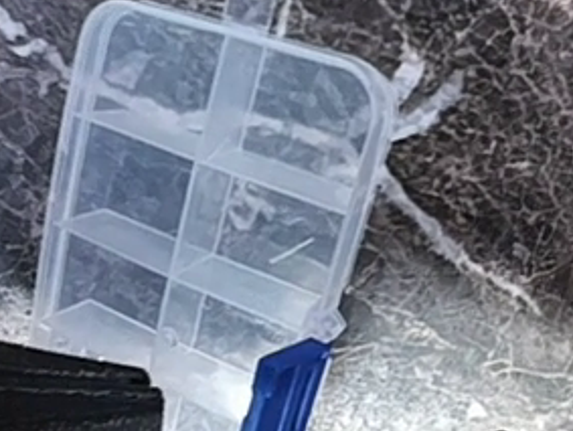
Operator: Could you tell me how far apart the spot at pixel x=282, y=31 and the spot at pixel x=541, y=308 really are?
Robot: ~0.079 m
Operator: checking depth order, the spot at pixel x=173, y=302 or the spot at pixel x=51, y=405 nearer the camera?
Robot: The spot at pixel x=51, y=405 is closer to the camera.
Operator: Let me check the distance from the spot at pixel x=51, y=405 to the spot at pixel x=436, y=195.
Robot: I get 0.084 m.
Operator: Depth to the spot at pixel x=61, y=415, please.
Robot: Roughly 0.117 m from the viewpoint.
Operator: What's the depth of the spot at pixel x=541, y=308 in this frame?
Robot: Around 0.134 m.
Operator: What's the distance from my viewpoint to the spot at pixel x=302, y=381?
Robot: I'd say 0.128 m.
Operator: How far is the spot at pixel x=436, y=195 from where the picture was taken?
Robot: Estimated at 0.137 m.
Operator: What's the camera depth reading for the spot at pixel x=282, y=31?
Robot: Its depth is about 0.142 m.
